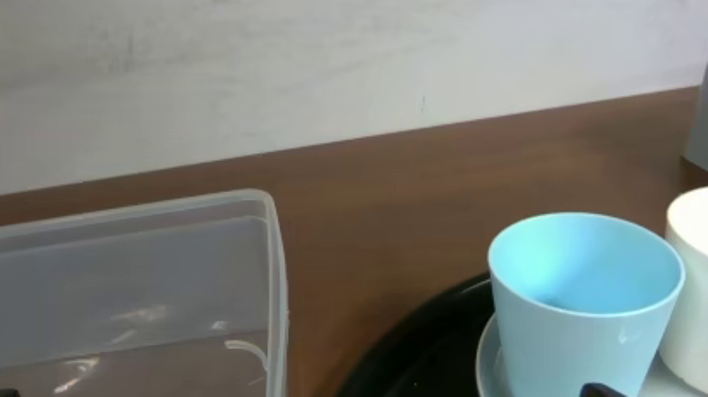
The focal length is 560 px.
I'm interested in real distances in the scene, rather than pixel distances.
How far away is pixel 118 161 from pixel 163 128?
67 mm

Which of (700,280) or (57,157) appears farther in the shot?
(57,157)

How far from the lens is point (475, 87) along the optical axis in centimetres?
62.3

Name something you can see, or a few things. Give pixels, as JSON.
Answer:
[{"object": "clear tub", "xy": [11, 358]}]

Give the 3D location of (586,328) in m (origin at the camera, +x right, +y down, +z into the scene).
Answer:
(0.091, 0.052, 0.227)

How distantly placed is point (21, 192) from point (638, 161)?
63.6 centimetres

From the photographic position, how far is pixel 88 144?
595mm

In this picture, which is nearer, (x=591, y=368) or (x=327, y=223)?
(x=591, y=368)

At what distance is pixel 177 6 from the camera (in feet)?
1.781

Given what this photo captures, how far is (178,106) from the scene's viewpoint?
0.589m

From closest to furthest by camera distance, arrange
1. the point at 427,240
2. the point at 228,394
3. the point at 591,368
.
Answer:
1. the point at 591,368
2. the point at 228,394
3. the point at 427,240

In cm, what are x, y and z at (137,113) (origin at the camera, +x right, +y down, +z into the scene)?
(-23.3, -9.2, 58.7)

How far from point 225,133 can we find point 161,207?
300mm

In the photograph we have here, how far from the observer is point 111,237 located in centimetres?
32.2

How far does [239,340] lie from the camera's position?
35.6cm

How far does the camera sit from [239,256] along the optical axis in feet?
1.105

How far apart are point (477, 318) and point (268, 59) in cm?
35.7

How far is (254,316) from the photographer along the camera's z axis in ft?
1.181
